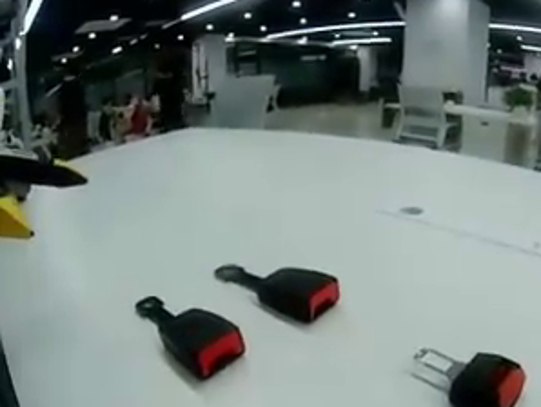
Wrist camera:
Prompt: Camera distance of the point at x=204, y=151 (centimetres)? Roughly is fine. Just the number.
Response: 119

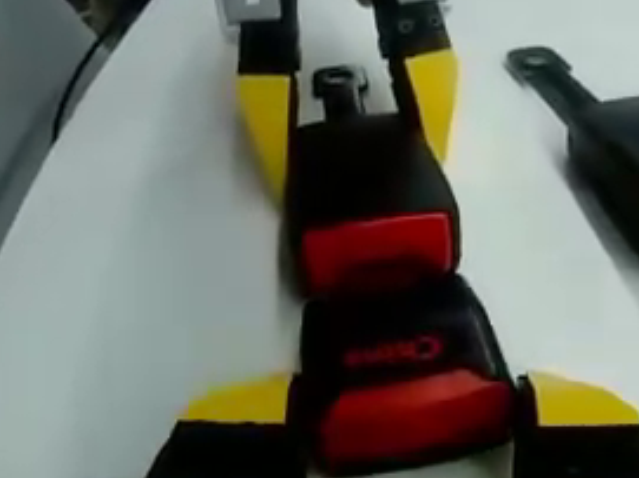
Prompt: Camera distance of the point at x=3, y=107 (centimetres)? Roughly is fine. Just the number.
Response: 30

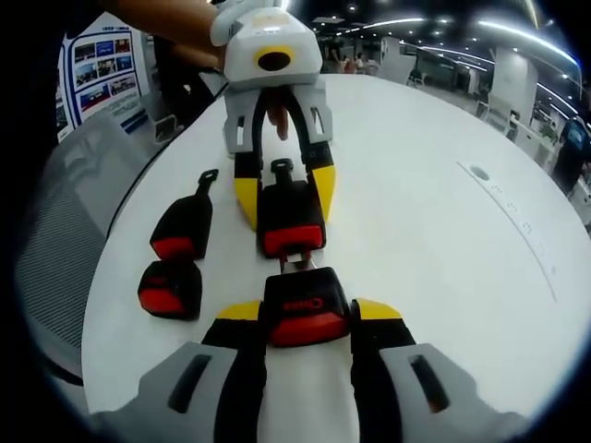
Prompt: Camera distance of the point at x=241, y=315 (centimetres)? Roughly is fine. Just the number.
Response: 9

